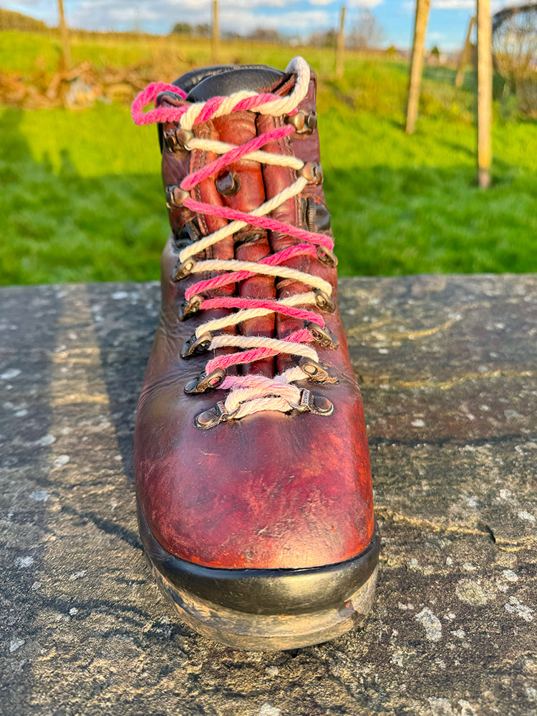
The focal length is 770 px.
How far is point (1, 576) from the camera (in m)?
0.409
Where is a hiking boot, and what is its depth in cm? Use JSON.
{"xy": [253, 375], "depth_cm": 40.5}
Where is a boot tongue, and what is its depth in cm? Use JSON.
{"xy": [234, 82], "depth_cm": 45.1}
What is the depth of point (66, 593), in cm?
40.1
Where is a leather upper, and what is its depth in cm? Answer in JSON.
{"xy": [256, 454], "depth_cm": 37.3}
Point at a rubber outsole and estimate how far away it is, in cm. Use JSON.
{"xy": [265, 598], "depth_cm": 34.6}
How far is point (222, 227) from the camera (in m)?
0.467
